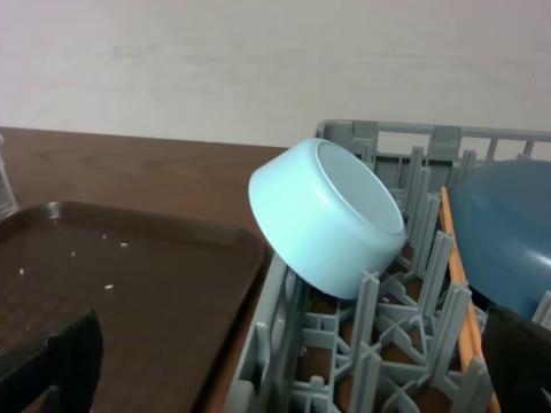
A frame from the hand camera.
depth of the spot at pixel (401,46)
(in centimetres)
51.8 centimetres
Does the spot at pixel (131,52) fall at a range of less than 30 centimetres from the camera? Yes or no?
No
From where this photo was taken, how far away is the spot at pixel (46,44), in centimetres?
63.8 centimetres
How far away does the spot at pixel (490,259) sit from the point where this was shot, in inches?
10.1 inches
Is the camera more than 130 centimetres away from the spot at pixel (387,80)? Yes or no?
No
